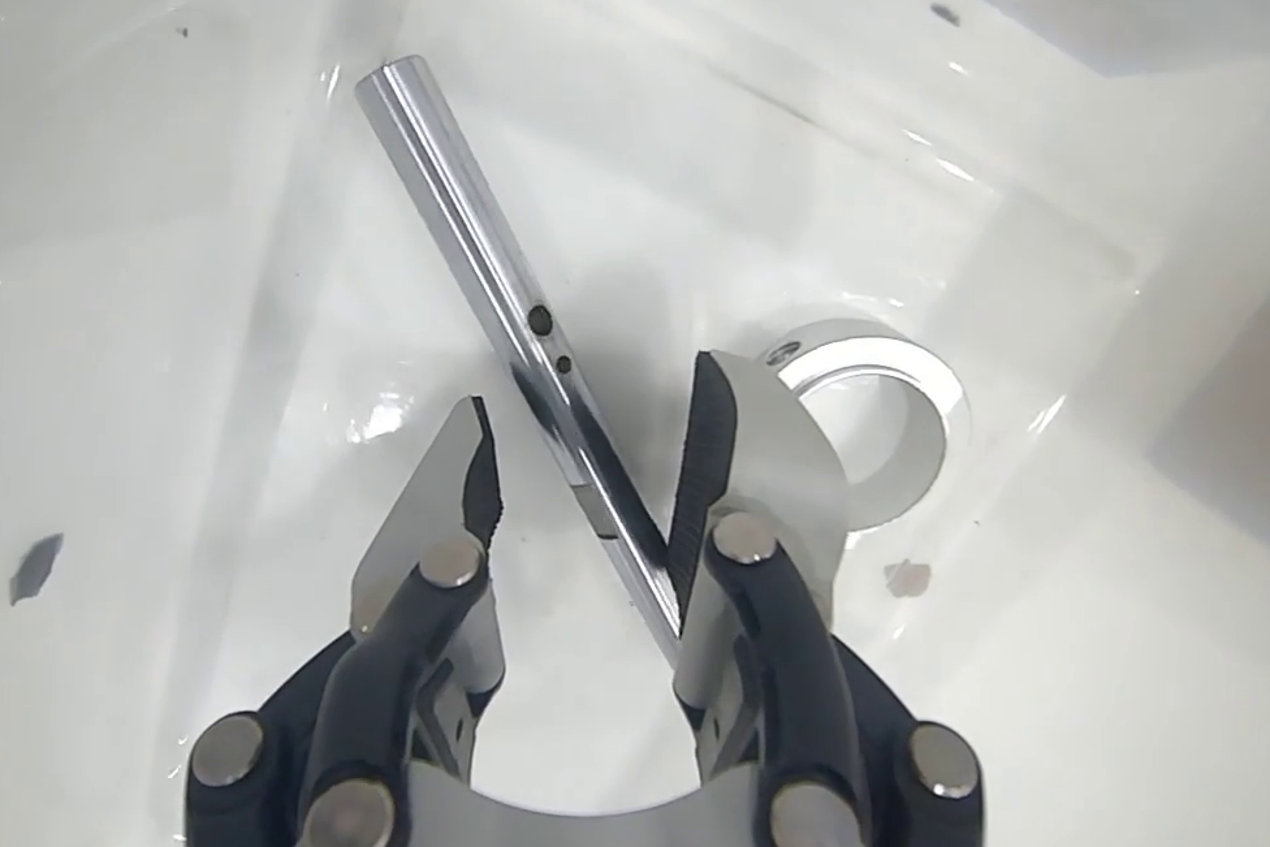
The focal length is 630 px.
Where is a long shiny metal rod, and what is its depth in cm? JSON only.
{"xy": [402, 102], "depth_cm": 11.1}
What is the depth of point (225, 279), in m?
0.131
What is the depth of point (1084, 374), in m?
0.140
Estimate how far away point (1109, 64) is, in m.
0.115
